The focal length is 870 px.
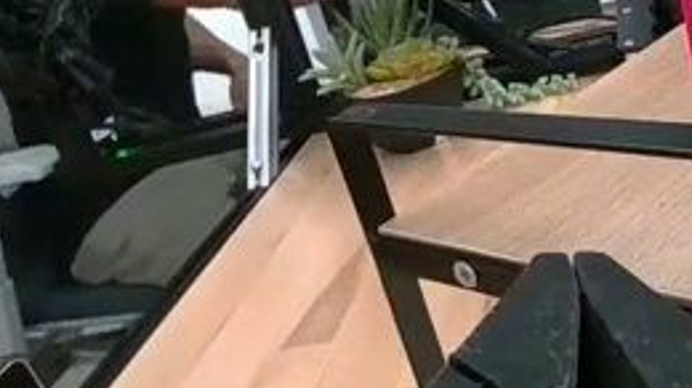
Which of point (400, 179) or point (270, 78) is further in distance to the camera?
point (270, 78)

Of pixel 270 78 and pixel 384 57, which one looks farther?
pixel 270 78

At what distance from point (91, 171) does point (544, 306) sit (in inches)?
34.87

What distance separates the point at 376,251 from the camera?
0.770 feet

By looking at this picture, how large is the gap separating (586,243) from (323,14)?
2.125 feet

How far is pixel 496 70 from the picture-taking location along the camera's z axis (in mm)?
764

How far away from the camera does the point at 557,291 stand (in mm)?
90

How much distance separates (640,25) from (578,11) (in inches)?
8.13

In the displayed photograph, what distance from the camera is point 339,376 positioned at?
44.8cm

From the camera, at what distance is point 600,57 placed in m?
0.729

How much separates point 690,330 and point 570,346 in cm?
1.1

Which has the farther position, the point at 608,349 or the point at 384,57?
the point at 384,57

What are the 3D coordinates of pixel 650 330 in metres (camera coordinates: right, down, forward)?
(0.029, 0.013, 0.079)

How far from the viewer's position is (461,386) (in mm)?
70

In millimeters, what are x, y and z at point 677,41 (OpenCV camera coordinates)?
(118, -55, 292)

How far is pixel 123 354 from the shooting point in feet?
1.805

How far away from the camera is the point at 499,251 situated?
20.2 centimetres
